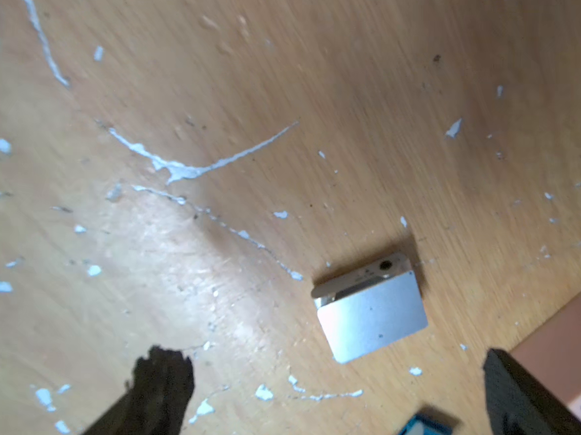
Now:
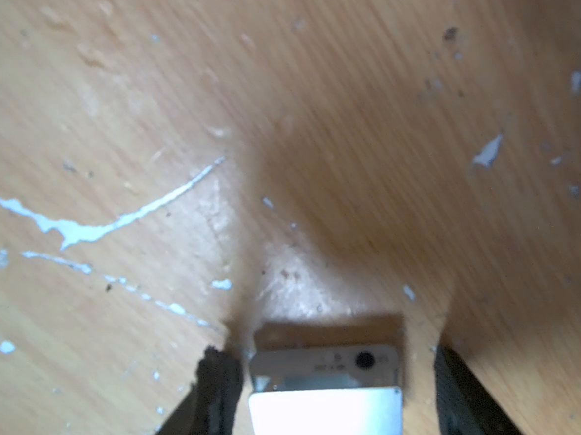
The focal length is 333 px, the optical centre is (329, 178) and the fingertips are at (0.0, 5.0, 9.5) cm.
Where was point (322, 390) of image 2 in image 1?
[364, 289]
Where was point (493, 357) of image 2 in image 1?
[453, 271]
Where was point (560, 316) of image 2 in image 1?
[492, 240]
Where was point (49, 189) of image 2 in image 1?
[169, 137]
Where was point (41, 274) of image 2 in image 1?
[144, 205]
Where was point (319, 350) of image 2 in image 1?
[354, 272]
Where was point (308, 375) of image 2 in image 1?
[351, 286]
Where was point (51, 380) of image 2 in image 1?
[124, 300]
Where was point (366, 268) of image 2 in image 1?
[379, 204]
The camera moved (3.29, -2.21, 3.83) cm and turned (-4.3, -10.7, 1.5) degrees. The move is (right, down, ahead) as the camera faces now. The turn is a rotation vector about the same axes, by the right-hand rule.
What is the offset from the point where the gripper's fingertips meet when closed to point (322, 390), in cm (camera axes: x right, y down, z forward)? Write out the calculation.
In image 1: (364, 289)
Lens distortion: small
Without the rotation = (364, 289) rotated by (4.3, 10.7, -1.5) degrees = (430, 264)
Shift in y = 264 - 390 = -126 px
Pixels from centre = 264 - 178 = 86 px
Depth = (focal length * move down - pixels from centre * move ahead) / shift = (333 * (-2.21) - 86 * 3.83) / (-126) = (-735.93 - 329.38) / (-126) = -1065.31 / (-126) = 8.5 cm
Right of the camera ~ -0.2 cm
Down from the camera ~ 5.1 cm
From the fingertips = (right, down, depth) - fingertips = (-0.2, 5.1, 8.5) - (0.0, 5.0, 9.5) = (-0.2, 0.1, -1.0) cm
Would the fingertips close on that exact spot? yes
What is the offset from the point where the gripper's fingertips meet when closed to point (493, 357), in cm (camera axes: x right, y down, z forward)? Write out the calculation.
In image 1: (453, 271)
Lens distortion: small
Without the rotation = (453, 271) rotated by (4.3, 10.7, -1.5) degrees = (529, 248)
Shift in y = 248 - 357 = -109 px
Pixels from centre = 248 - 178 = 70 px
Depth = (focal length * move down - pixels from centre * move ahead) / shift = (333 * (-2.21) - 70 * 3.83) / (-109) = (-735.93 - 268.1) / (-109) = -1004.03 / (-109) = 9.2 cm
Right of the camera ~ 4.5 cm
Down from the camera ~ 4.6 cm
From the fingertips = (right, down, depth) - fingertips = (4.5, 4.6, 9.2) - (0.0, 5.0, 9.5) = (4.5, -0.4, -0.3) cm
Would the fingertips close on that exact spot? maybe
